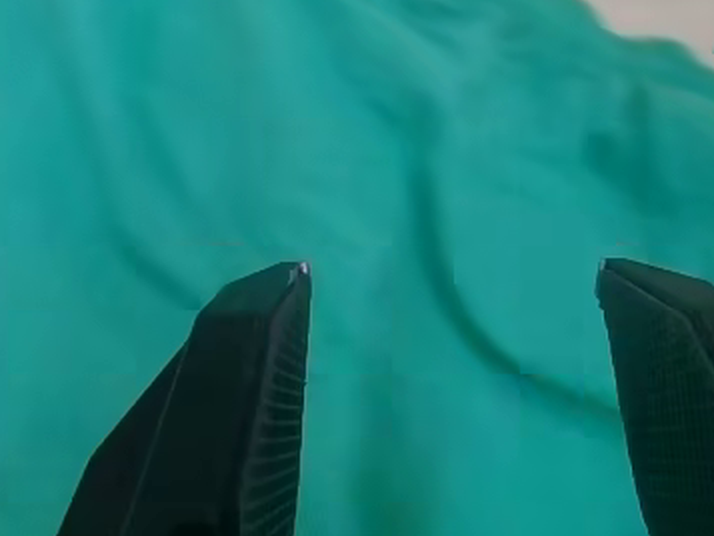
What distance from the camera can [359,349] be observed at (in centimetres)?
17.7

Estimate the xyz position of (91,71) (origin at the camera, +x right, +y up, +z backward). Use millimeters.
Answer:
(-75, 56, -222)

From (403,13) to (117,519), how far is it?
0.709 feet

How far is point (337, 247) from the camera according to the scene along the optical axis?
0.633 feet

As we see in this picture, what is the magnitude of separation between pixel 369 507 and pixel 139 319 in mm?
66

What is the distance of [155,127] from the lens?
0.692 feet

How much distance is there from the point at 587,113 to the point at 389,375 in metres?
0.120

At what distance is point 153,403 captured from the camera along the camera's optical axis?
74 mm

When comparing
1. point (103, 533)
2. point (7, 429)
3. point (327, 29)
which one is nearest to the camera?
point (103, 533)

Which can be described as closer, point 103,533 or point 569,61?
point 103,533

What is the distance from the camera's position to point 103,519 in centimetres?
6.5

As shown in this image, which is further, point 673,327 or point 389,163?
point 389,163

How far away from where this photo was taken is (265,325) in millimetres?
81

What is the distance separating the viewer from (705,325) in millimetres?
76

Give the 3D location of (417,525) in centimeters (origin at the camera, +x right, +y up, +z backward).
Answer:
(1.2, -4.9, -15.4)

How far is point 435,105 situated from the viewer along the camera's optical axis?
0.746 ft

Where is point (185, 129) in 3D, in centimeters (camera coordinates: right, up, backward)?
(-4.5, 3.7, -21.1)

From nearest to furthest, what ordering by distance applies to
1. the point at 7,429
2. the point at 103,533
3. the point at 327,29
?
the point at 103,533 → the point at 7,429 → the point at 327,29

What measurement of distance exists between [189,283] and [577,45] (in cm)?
16.3

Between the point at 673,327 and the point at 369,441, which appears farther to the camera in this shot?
the point at 369,441

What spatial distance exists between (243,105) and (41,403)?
3.71 inches

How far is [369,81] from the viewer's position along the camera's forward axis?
22.5 centimetres

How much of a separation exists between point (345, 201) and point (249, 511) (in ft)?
0.455
